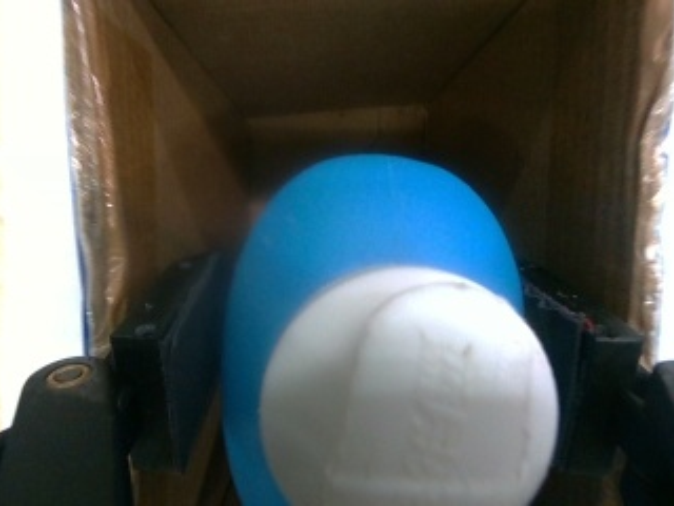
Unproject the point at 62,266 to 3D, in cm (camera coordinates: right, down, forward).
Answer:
(-15.5, 0.8, 24.7)

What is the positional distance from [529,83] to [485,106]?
22mm

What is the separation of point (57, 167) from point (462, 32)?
21.8 cm

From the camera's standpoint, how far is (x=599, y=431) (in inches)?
2.85

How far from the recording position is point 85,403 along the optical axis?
58mm

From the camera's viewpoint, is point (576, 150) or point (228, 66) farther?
point (228, 66)

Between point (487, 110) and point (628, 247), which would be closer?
point (628, 247)

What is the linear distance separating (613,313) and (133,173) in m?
0.088

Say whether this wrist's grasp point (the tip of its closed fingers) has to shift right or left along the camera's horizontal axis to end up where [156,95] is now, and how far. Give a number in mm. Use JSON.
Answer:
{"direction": "left", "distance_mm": 43}

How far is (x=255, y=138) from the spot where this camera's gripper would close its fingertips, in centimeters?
14.7

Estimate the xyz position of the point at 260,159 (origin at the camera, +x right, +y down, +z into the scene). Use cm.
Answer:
(-4.1, -4.9, 23.9)

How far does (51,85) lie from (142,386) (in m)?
0.240

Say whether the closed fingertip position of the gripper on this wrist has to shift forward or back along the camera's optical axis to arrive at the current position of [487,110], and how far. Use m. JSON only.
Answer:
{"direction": "forward", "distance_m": 0.024}

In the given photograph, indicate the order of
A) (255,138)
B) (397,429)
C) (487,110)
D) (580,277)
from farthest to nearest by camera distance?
(255,138) → (487,110) → (580,277) → (397,429)

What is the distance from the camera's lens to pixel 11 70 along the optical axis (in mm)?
238

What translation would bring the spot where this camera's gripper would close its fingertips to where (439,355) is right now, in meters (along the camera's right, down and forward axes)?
(0.011, 0.005, -0.056)

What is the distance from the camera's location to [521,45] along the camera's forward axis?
12.2cm

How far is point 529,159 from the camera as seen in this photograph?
117mm

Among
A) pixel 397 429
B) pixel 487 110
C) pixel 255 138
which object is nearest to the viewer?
pixel 397 429

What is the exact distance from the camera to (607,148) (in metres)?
0.087

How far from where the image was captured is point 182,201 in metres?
0.102

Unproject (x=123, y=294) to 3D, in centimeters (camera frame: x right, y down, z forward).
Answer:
(-3.4, 0.6, 7.0)

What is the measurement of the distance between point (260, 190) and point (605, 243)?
7.18 inches

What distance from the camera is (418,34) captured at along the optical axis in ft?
0.443

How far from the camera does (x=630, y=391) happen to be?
7.0 centimetres

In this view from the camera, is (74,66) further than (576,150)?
No
